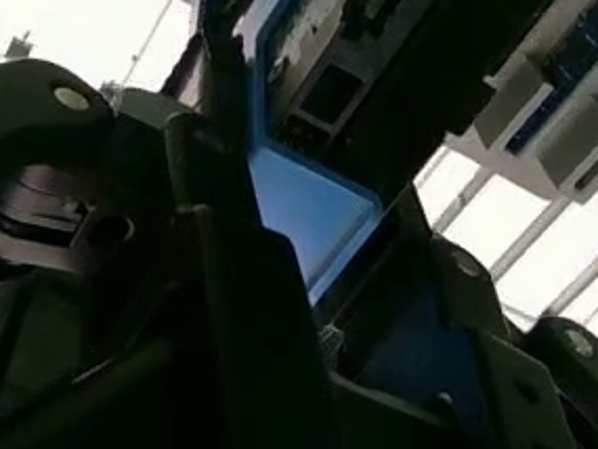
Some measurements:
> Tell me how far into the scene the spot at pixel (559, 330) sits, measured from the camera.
around 12 centimetres
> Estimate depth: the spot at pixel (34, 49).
around 33 centimetres
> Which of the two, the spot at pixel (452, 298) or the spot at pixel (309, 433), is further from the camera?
the spot at pixel (452, 298)
